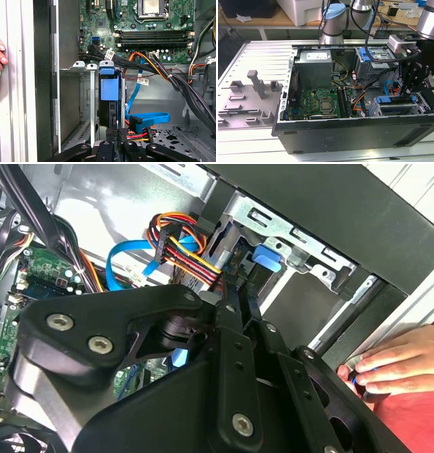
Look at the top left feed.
| foreground pick, pixel <117, 129> vs pixel <114, 21> | Pixel <117, 129> |
| 3D distance between the disk at pixel <108, 101> and pixel <140, 111> | 17.4 cm |
| pixel <140, 111> or pixel <49, 75> in front | Pixel <49, 75> |
